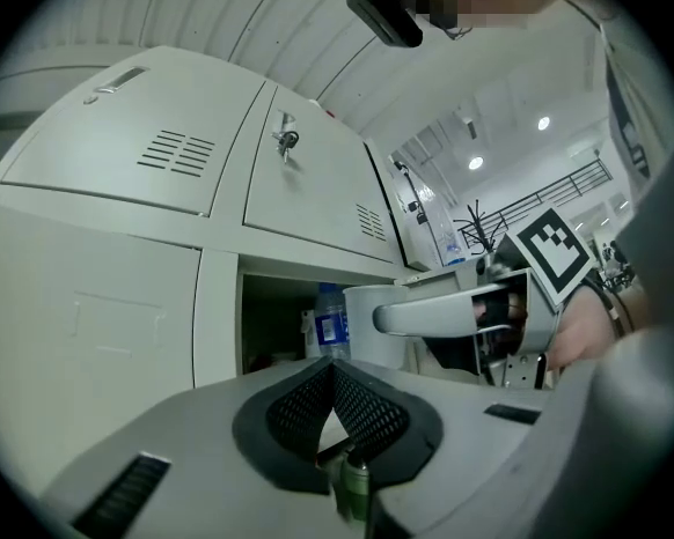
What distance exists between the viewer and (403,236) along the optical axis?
1.138 ft

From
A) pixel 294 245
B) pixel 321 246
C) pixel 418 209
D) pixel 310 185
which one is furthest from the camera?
pixel 418 209

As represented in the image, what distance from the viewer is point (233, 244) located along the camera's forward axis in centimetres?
13.6

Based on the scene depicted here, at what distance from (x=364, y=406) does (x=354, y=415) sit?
0.045ft

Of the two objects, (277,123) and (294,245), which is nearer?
(294,245)

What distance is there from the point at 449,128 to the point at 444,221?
14.255ft

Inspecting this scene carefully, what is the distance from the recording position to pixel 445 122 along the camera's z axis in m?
2.89

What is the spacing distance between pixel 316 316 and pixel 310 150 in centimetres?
28.4

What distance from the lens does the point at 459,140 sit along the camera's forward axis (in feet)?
10.70

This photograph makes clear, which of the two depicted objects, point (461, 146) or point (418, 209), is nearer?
point (418, 209)

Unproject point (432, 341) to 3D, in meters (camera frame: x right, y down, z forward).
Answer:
(0.098, 0.074, 0.160)

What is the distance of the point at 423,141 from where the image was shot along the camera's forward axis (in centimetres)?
340.4

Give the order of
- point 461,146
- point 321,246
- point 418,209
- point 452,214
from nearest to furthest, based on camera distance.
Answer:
point 321,246
point 418,209
point 461,146
point 452,214

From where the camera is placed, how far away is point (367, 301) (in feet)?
0.51

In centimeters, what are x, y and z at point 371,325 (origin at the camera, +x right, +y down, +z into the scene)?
(3.1, 5.1, 15.2)

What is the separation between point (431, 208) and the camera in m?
0.70

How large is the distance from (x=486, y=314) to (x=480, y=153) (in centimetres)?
596.7

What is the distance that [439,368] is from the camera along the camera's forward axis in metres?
0.23

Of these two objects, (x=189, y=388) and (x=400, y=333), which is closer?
(x=189, y=388)

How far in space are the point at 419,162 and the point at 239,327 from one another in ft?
17.13

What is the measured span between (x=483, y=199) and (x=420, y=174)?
2063mm

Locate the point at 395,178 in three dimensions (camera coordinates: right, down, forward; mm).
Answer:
(165, -256, 445)

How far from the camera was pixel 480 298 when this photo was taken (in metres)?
0.10
